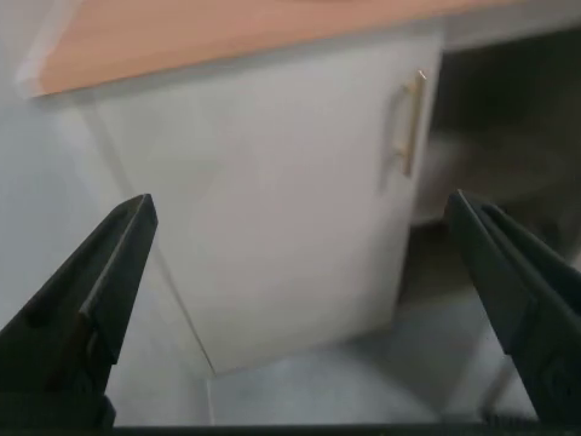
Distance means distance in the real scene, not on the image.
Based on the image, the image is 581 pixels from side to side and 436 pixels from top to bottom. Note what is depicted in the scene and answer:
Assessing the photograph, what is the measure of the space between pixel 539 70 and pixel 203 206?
71.2cm

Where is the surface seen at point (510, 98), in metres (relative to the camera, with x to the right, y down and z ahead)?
(0.471, -0.257, 0.865)

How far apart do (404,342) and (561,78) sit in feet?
2.070

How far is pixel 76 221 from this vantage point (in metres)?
0.353

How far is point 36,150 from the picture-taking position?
0.983 ft

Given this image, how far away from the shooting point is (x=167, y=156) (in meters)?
0.415

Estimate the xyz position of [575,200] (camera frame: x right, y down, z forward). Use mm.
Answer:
(539, -33, 765)

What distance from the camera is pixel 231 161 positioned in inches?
17.63

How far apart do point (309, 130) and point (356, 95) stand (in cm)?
6.4

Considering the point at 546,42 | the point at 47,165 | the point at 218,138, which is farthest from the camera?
the point at 546,42

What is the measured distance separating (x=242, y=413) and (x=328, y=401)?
18.9cm

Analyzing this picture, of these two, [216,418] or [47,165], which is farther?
[216,418]

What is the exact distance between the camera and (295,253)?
2.008 ft

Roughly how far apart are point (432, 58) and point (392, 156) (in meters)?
0.134

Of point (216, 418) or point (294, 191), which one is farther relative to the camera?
point (216, 418)

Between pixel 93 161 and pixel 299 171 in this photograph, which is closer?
pixel 93 161

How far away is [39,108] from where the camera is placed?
31.8cm

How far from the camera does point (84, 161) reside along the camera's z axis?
0.387 metres

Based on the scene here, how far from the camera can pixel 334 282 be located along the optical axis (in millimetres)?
704

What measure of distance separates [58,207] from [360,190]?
378 mm

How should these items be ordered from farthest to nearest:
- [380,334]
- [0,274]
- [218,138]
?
[380,334] → [218,138] → [0,274]

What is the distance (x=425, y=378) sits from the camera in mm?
885

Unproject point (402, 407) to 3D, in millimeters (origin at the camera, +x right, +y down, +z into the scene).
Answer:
(237, 404, 843)
